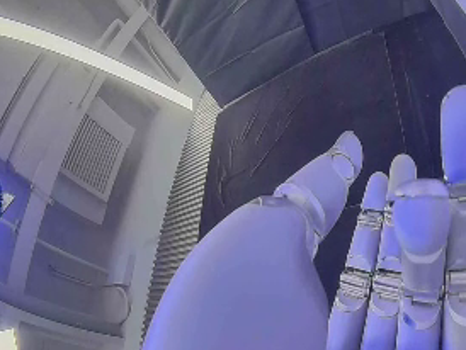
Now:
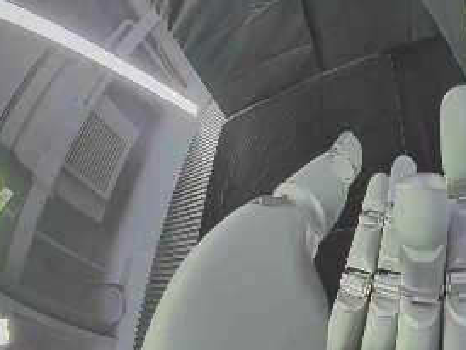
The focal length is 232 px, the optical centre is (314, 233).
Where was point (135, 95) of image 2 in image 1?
[128, 95]
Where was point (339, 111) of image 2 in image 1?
[333, 92]
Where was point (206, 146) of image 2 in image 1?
[202, 138]
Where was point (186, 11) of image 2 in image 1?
[175, 4]
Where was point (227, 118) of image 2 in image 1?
[221, 107]
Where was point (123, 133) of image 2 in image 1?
[118, 133]
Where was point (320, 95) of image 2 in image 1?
[314, 77]
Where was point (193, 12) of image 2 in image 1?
[181, 5]
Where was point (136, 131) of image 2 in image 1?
[132, 130]
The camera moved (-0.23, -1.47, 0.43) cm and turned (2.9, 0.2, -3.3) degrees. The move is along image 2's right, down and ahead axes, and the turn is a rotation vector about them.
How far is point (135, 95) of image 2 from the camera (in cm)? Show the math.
Match in image 1: (128, 95)
Lens distortion: too large to triangulate
Estimated depth ≈ 185.5 cm
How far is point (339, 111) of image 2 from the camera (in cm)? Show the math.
Match in image 1: (333, 92)
Lens distortion: too large to triangulate
Estimated depth ≈ 102.2 cm
